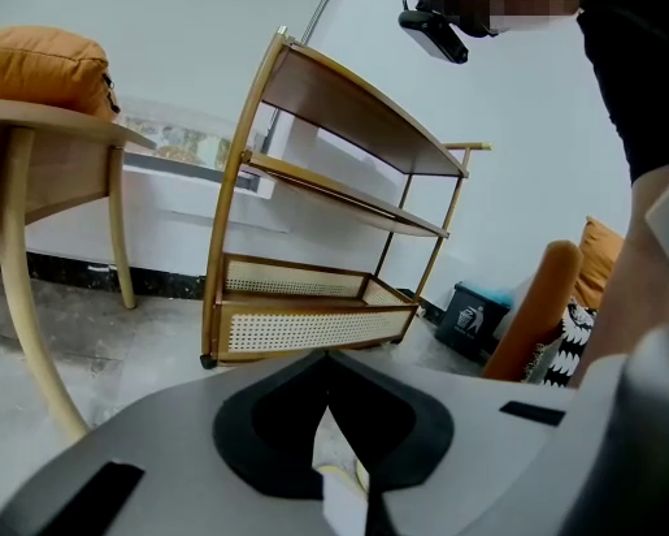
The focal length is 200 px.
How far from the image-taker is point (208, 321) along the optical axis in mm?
349

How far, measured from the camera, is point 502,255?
0.844 m

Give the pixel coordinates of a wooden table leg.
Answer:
(25,272)

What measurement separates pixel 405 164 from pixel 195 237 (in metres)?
0.766

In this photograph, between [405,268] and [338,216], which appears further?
[405,268]

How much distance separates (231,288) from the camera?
0.625 meters

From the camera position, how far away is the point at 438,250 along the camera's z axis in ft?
2.163

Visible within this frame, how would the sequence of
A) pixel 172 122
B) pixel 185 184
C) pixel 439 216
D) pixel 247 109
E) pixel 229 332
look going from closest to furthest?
pixel 247 109 < pixel 229 332 < pixel 185 184 < pixel 172 122 < pixel 439 216

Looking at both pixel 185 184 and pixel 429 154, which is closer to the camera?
pixel 185 184

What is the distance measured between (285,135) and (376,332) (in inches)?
27.25

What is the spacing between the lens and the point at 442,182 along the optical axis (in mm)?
999

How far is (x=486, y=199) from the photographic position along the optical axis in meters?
0.904

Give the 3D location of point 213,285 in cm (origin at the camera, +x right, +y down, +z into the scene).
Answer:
(-22.7, 3.6, 33.4)

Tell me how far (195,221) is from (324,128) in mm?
494

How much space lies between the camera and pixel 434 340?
88.2 cm

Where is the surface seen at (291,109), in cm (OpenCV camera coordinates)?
(-12.1, -45.2, 45.5)

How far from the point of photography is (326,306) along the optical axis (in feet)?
1.569

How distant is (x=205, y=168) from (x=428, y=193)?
110.0cm
